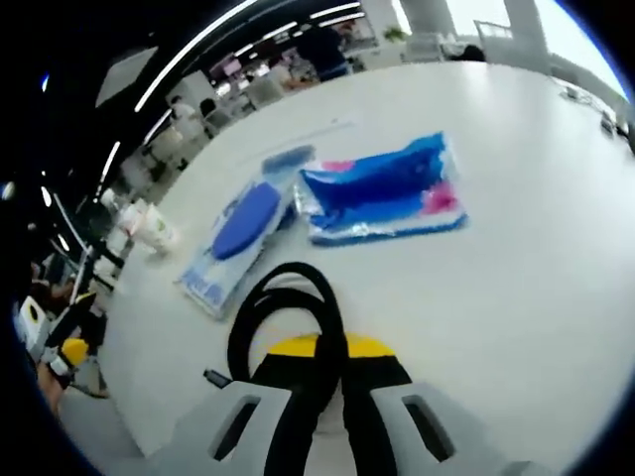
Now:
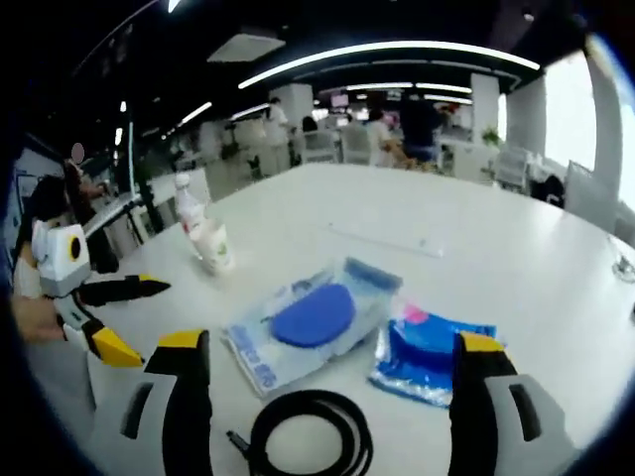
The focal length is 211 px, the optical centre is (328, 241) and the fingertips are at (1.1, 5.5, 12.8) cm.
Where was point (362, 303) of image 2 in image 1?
[284, 186]
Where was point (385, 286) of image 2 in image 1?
[300, 160]
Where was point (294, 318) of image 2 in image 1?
[228, 232]
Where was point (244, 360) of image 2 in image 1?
[195, 293]
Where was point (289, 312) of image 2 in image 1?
[223, 231]
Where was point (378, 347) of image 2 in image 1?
[302, 202]
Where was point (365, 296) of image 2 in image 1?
[285, 179]
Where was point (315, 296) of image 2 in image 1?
[242, 205]
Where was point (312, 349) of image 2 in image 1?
[250, 246]
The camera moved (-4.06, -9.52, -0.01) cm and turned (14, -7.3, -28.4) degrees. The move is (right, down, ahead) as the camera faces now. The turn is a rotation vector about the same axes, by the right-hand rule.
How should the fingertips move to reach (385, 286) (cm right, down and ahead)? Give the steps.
Same point in image 1: (300, 160)
Lens distortion: too large to triangulate
Depth by eye ≈ 26.1 cm
Right of the camera ≈ 7.4 cm
Down from the camera ≈ 5.8 cm
Offset = (right, down, depth) - fingertips = (7.4, 5.8, 26.1) - (1.1, 5.5, 12.8) = (6.3, 0.3, 13.3) cm
Would the fingertips close on that exact spot? no
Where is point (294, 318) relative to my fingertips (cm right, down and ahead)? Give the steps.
Same point in image 1: (228, 232)
Lens distortion: too large to triangulate
Depth by eye ≈ 23.8 cm
Right of the camera ≈ -4.1 cm
Down from the camera ≈ 9.3 cm
Offset = (right, down, depth) - fingertips = (-4.1, 9.3, 23.8) - (1.1, 5.5, 12.8) = (-5.2, 3.8, 11.0) cm
Would the fingertips close on that exact spot? no
